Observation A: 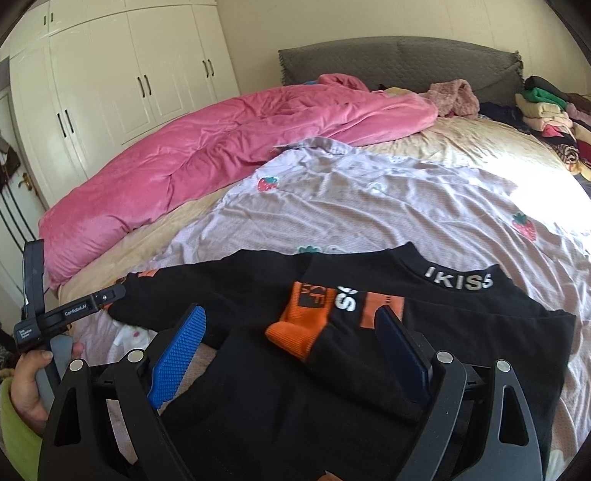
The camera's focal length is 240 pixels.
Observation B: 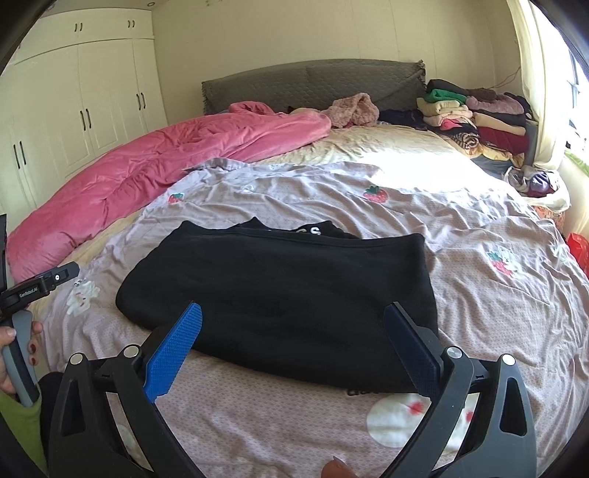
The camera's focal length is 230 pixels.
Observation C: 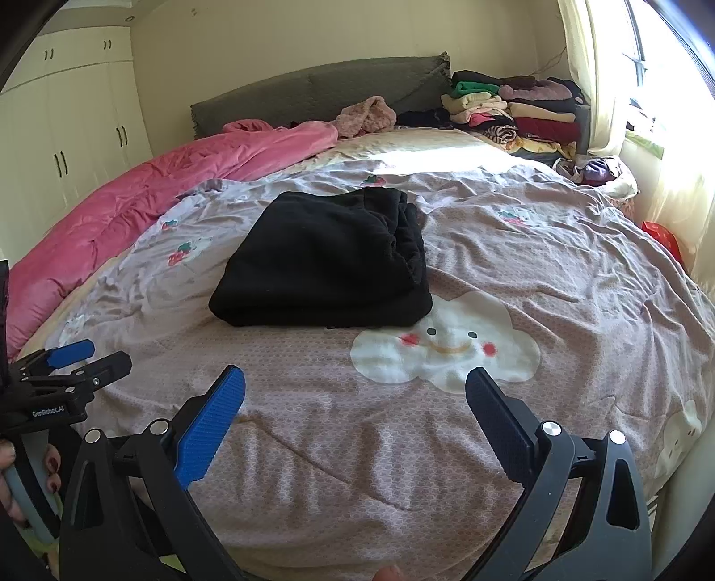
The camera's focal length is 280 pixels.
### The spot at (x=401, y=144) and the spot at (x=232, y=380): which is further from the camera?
spot at (x=401, y=144)

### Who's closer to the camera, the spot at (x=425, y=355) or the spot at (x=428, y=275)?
spot at (x=425, y=355)

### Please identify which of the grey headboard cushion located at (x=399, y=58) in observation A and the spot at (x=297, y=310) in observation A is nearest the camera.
spot at (x=297, y=310) in observation A

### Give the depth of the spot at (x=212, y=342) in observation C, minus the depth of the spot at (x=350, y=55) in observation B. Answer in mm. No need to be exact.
-1320

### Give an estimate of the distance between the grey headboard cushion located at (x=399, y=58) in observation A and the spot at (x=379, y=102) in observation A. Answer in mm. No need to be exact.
1131

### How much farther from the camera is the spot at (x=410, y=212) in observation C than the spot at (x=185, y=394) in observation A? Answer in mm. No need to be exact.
170

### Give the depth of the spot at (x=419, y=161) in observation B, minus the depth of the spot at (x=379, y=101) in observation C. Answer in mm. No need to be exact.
-828

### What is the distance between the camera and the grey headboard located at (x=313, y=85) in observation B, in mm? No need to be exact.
1667

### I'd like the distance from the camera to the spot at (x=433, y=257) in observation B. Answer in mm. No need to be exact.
284

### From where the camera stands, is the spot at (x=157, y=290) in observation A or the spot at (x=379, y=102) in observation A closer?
spot at (x=157, y=290) in observation A

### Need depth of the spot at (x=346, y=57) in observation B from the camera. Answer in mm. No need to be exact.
1579

